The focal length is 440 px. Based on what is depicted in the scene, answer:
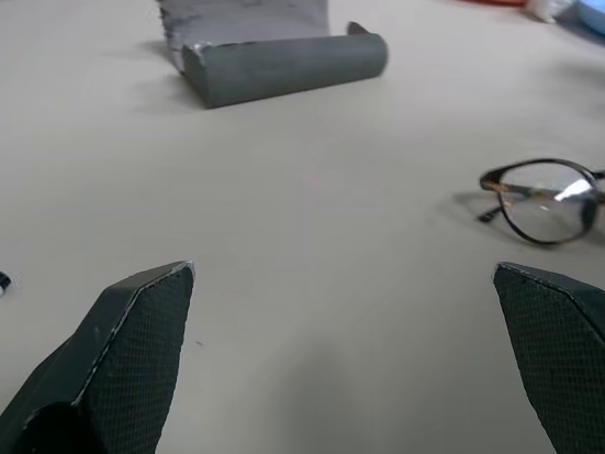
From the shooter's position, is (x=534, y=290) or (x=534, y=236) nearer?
(x=534, y=290)

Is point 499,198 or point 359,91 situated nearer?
point 499,198

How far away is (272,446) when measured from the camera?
0.132m

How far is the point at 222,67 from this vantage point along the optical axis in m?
0.293

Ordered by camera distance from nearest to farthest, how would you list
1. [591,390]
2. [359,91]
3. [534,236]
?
[591,390] < [534,236] < [359,91]

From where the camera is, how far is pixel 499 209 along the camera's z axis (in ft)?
0.756

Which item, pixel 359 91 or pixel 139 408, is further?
pixel 359 91

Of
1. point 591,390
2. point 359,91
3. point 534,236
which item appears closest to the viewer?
point 591,390

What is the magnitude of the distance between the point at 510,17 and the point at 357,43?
26.0 centimetres

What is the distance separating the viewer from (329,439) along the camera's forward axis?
0.136 metres

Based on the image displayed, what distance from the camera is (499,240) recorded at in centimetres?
21.4

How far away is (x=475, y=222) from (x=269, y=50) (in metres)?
0.185

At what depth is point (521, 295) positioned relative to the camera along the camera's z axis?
0.090m

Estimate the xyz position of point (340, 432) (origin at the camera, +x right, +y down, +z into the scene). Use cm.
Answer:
(1.2, 6.6, 13.7)

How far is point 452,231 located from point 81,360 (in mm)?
191

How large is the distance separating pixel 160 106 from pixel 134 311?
256 mm

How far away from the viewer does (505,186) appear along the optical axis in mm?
243

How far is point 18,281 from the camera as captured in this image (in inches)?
7.04

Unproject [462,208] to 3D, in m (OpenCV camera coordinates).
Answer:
(0.085, -0.010, 0.230)

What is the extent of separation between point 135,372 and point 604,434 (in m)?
0.072

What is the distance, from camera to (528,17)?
0.498 m

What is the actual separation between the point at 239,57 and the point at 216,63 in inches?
0.66

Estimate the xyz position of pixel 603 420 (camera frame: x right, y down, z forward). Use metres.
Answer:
(0.045, 0.029, 0.063)
